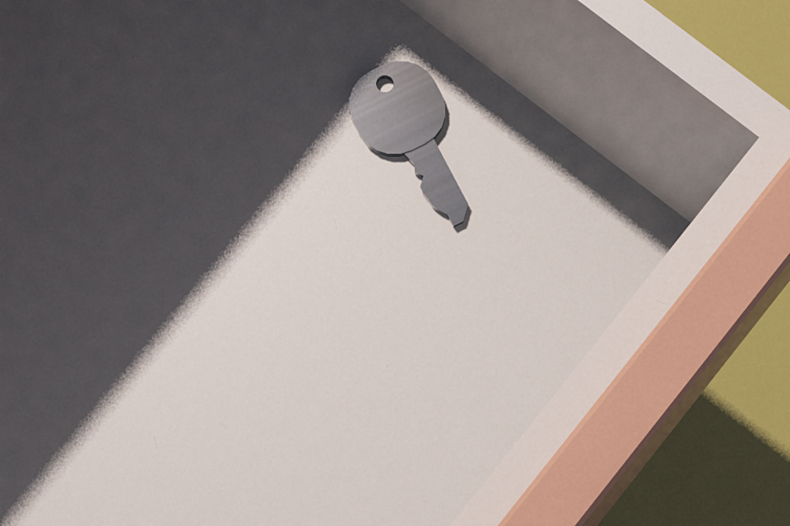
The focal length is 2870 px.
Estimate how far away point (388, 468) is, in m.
0.637
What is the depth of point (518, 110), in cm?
65.4
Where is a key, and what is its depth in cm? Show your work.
Pixel: (408, 129)
Endpoints: (376, 67), (456, 226)
Span in pixels = √((456 - 376)² + (226 - 67)²) = 178 px
Actual span ≈ 4.1 cm
Distance = focal length · actual span / span in pixels = 2870 · 4.1 / 178 = 66.1 cm
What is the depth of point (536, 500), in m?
0.522
